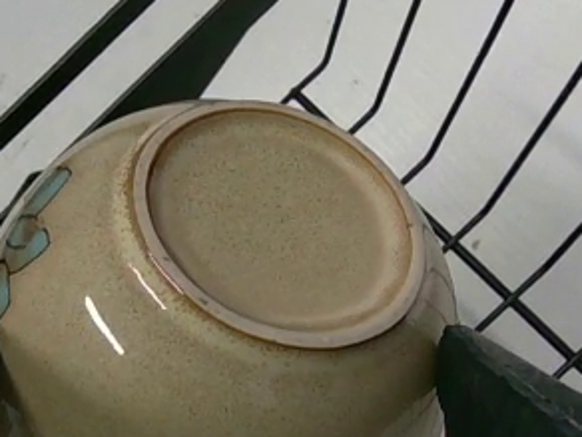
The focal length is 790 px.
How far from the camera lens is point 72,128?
390 millimetres

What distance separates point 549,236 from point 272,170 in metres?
0.21

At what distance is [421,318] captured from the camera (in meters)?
0.15

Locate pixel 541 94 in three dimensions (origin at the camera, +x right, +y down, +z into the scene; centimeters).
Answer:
(10.7, -5.3, 34.7)

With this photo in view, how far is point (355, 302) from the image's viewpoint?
0.14m

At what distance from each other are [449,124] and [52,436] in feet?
0.84

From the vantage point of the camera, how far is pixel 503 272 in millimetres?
330

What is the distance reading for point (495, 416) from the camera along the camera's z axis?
114mm

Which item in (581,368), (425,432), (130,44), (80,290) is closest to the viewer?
(80,290)

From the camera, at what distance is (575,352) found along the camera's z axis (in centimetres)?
31.5

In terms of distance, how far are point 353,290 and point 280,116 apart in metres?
0.04

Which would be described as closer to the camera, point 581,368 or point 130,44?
point 581,368

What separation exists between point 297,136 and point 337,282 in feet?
0.11

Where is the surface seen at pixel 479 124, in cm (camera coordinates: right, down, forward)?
(8.1, -4.1, 34.9)

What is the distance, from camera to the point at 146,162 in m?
0.14

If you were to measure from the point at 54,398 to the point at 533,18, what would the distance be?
0.29m

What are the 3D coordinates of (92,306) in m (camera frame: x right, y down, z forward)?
(-0.034, 0.015, 0.131)

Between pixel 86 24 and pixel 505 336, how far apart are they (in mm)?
256

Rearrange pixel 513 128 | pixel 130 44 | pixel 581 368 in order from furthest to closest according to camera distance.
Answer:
pixel 130 44 > pixel 513 128 > pixel 581 368

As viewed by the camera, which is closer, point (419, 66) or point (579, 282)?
point (579, 282)

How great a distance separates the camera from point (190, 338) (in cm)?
12.8

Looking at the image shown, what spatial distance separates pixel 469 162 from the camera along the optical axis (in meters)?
0.35
